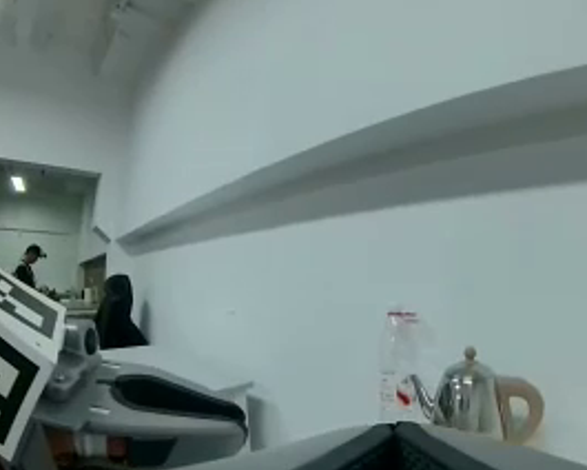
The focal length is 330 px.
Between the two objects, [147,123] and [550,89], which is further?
[147,123]

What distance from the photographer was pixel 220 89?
1.378m

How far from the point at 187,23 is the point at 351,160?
1.908 m

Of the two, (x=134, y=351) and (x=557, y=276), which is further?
(x=134, y=351)

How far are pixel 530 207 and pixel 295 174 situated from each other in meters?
0.696

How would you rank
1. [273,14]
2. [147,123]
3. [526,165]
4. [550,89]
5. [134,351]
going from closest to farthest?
[550,89] → [526,165] → [273,14] → [134,351] → [147,123]

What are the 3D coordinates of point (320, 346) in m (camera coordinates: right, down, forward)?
(0.068, 0.327, 0.958)

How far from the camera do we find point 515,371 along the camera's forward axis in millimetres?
508

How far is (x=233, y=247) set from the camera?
4.672ft

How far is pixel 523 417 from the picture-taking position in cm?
43.5

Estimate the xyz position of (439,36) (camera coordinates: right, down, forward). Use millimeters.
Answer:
(256, -393, 559)

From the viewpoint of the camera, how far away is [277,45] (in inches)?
41.70

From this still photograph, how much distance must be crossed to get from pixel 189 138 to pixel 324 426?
4.347ft

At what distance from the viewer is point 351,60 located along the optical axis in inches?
29.78

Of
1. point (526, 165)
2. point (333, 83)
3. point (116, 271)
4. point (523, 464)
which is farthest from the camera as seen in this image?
point (116, 271)

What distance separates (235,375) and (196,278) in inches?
24.71

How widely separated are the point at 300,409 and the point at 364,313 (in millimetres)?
442

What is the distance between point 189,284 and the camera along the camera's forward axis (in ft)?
5.969

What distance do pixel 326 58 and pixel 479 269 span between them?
0.649 metres

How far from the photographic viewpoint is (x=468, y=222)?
0.622 meters

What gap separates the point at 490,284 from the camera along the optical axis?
0.570 meters

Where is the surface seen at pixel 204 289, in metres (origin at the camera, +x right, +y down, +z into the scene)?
(-0.427, 0.253, 1.650)
